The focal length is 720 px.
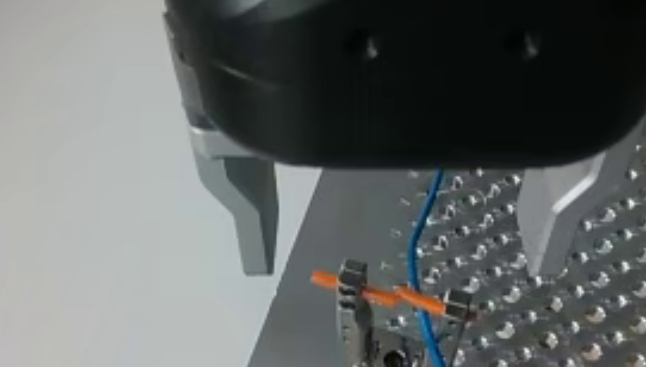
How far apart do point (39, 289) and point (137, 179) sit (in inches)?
3.08

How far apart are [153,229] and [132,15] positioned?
0.18 m

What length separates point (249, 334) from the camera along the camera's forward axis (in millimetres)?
347

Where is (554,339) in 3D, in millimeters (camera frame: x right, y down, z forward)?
(109, 74, 336)

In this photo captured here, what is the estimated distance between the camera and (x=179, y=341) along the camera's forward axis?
34.7 cm

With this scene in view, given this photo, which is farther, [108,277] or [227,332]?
[108,277]

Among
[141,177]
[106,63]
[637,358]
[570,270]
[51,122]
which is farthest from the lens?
[106,63]

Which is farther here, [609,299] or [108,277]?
[108,277]

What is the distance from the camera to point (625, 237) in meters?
0.37

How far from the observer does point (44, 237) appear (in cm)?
38.9

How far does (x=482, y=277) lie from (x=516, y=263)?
0.86 inches

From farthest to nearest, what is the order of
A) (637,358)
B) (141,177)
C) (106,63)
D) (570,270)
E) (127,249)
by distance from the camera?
(106,63)
(141,177)
(127,249)
(570,270)
(637,358)

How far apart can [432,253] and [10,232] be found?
0.731ft

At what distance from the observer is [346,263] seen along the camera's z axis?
17.2 cm

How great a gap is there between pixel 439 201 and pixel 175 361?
0.16 m

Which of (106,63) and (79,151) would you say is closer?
(79,151)

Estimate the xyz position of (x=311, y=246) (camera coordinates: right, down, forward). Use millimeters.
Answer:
(-6, 33, 371)

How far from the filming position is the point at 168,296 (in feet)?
1.19

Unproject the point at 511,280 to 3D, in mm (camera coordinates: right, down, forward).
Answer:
(93, 48, 354)

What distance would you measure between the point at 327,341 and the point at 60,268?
0.14 m

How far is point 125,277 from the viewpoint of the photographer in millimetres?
371

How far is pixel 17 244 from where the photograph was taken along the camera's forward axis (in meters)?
0.39

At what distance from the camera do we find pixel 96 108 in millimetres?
442
